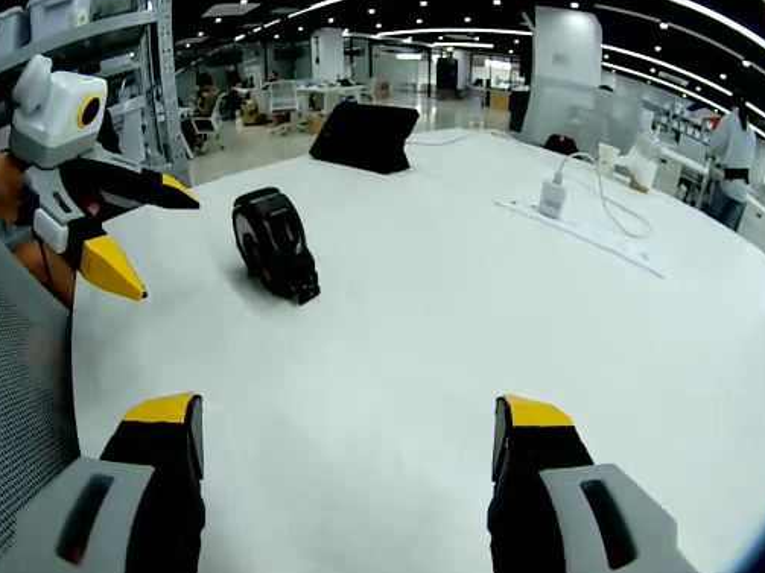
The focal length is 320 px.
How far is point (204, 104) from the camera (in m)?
4.28
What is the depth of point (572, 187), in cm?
55.6
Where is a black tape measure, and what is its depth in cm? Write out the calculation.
Pixel: (269, 233)
Opposite edges: (255, 192), (290, 296)
Size in pixels = √((290 − 255)² + (296 − 192)²) = 110 px
Physical size ≈ 9.9 cm
Depth = focal length × physical size ÷ size in pixels = 320 × 9.9 ÷ 110 = 28.8 cm
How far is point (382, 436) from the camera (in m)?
0.17
